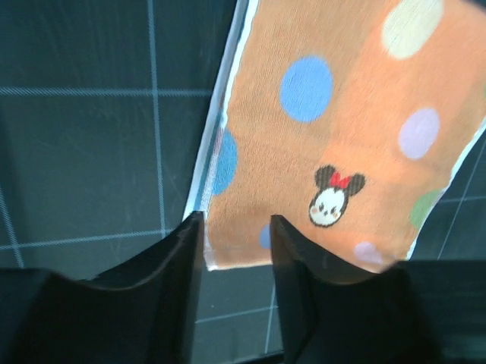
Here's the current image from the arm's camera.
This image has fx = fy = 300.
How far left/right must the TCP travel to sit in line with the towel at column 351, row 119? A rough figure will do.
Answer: 9 centimetres to the right
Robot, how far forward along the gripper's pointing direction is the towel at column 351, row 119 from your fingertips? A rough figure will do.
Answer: 11 centimetres
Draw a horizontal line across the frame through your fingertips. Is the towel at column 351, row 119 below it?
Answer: no
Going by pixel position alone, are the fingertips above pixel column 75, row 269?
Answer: yes
